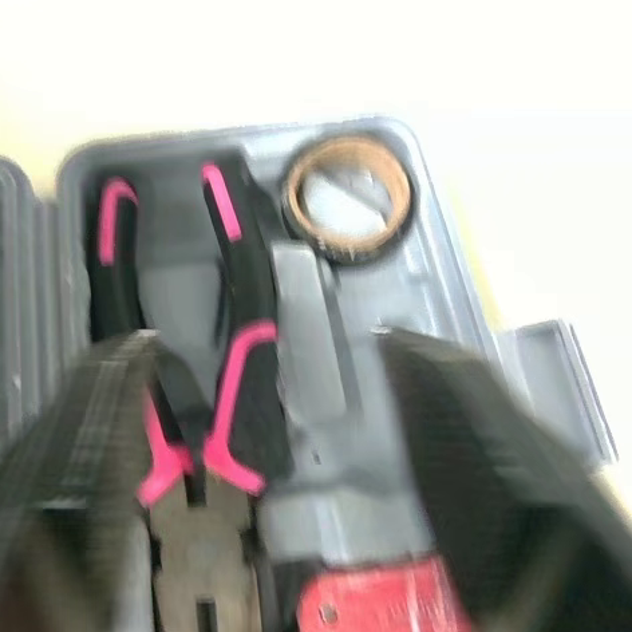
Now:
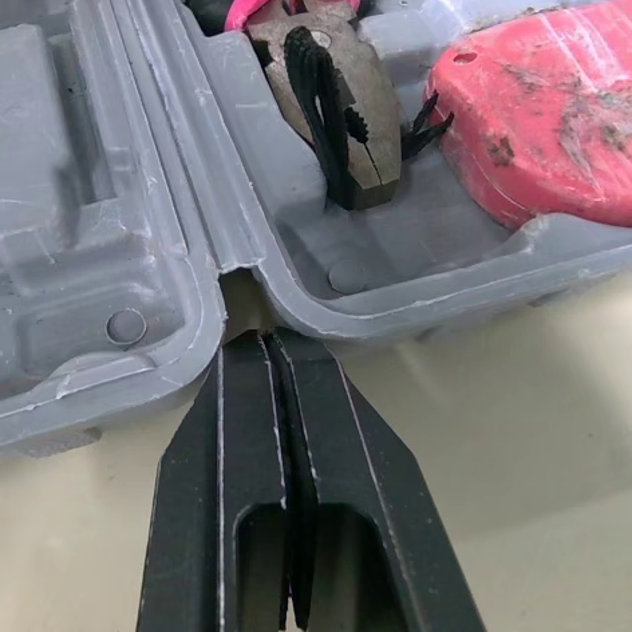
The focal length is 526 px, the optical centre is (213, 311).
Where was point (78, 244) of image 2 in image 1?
out of view
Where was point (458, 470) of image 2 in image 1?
out of view
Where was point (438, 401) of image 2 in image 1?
out of view
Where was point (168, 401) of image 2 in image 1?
out of view
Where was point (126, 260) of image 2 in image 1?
out of view
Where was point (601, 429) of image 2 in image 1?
out of view
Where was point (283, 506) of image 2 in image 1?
on the gripper
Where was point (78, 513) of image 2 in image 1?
out of view
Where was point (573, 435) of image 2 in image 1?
out of view
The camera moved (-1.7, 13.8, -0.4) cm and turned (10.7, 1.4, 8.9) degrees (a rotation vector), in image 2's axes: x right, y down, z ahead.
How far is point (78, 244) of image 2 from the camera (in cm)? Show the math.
Same point in image 1: out of view, so can't triangulate
Estimated depth ≈ 10.5 cm
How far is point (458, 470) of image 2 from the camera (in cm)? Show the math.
Same point in image 1: out of view, so can't triangulate
Estimated depth ≈ 9.7 cm
